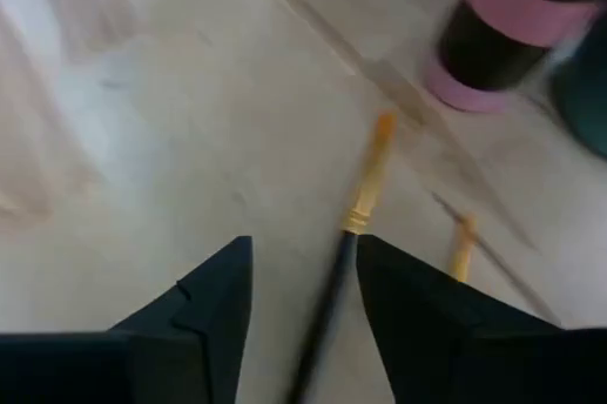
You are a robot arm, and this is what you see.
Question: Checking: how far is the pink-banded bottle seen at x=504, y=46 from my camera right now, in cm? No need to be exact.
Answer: Roughly 11 centimetres

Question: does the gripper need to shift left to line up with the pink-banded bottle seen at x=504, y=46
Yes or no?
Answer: No

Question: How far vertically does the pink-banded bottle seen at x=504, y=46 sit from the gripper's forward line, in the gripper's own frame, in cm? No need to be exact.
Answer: 6 centimetres up

